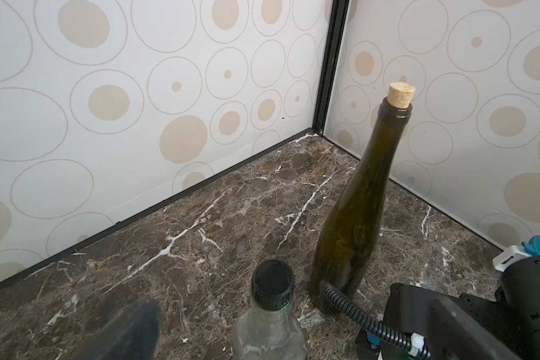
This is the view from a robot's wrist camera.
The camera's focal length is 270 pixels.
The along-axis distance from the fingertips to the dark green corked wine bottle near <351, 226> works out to 0.189 metres.
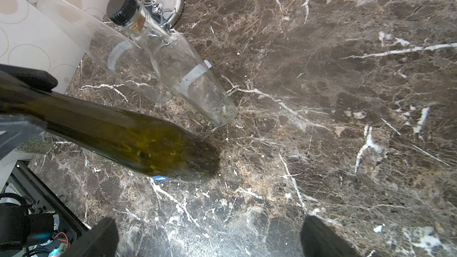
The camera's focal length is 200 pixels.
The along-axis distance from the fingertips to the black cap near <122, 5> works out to 0.126 metres.
